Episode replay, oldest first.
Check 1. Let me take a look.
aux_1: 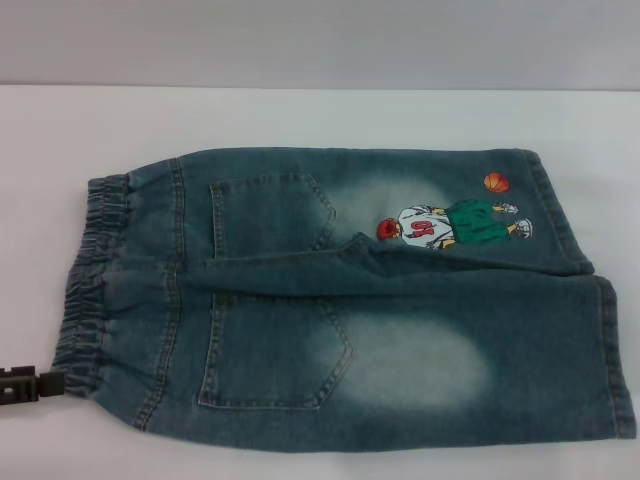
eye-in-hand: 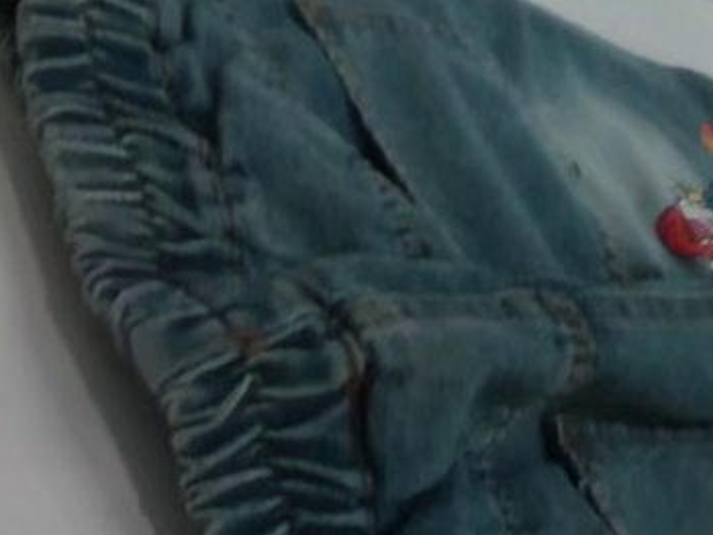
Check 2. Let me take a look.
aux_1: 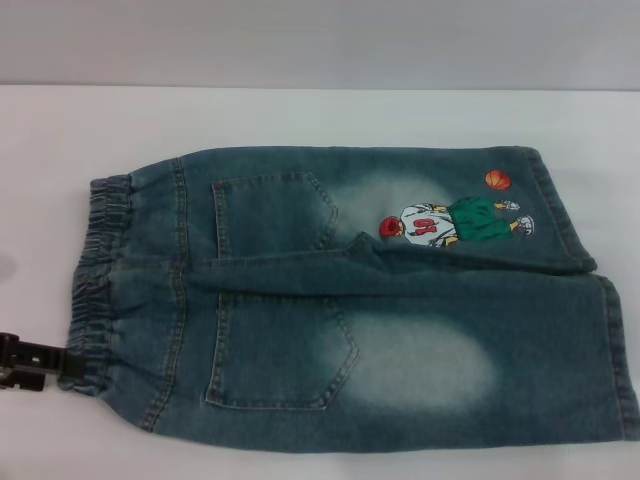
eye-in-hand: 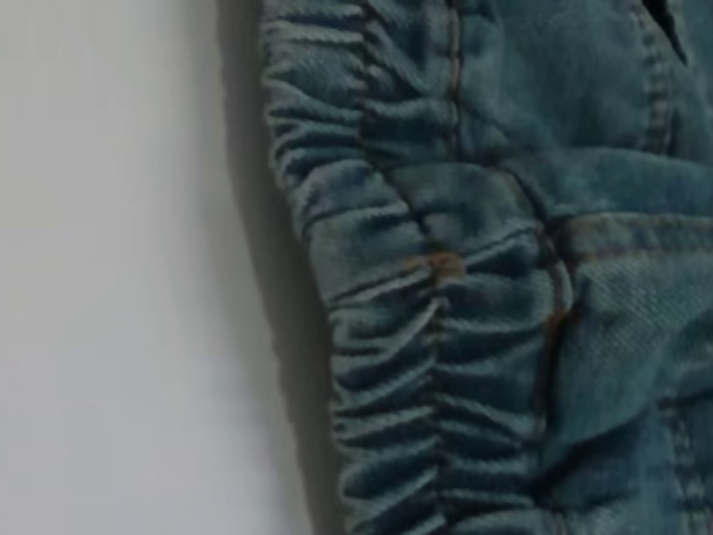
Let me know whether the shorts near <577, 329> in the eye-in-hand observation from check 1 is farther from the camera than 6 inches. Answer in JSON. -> {"estimate": true}
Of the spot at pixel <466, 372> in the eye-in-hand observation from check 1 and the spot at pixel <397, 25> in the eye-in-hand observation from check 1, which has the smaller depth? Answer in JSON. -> {"estimate": "spot at pixel <466, 372> in the eye-in-hand observation from check 1"}
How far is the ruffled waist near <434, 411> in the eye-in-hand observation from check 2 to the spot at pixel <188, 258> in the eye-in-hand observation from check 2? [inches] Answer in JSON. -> {"estimate_in": 2.0}
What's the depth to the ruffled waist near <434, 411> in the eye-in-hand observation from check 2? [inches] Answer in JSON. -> {"estimate_in": 8.6}
